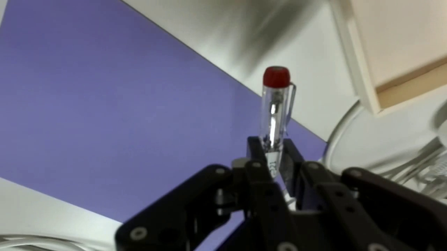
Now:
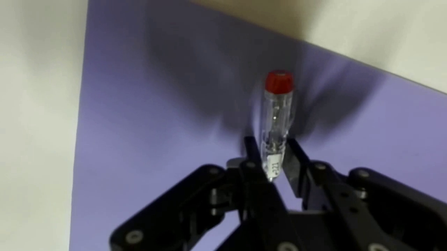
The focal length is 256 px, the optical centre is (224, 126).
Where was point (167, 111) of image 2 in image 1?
[66, 57]
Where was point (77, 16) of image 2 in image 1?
out of view
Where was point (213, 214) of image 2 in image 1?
on the gripper
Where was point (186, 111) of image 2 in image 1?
[82, 61]
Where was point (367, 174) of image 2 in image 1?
on the gripper
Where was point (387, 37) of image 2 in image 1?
[219, 49]
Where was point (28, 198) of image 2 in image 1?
out of view
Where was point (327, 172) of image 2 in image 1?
on the gripper
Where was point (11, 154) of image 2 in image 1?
out of view
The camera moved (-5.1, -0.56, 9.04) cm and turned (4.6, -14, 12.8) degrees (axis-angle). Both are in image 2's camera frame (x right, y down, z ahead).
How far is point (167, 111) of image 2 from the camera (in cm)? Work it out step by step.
In image 1: (66, 57)
Lens distortion: small
With the camera's turn undone = (66, 57) rotated by (-4.6, 14, -12.8) degrees = (136, 110)
Parallax in x = 136 - 167 = -31 px
Pixels from centre = 136 - 224 = -88 px
Depth = (focal length * move right - pixels from centre * move ahead) / parallax = (256 * (-5.1) - (-88) * 9.04) / (-31) = (-1305.6 - (-795.52)) / (-31) = -510.08 / (-31) = 16.5 cm
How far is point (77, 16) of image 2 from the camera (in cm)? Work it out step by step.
In image 1: out of view, so can't triangulate
Depth ≈ 14.2 cm
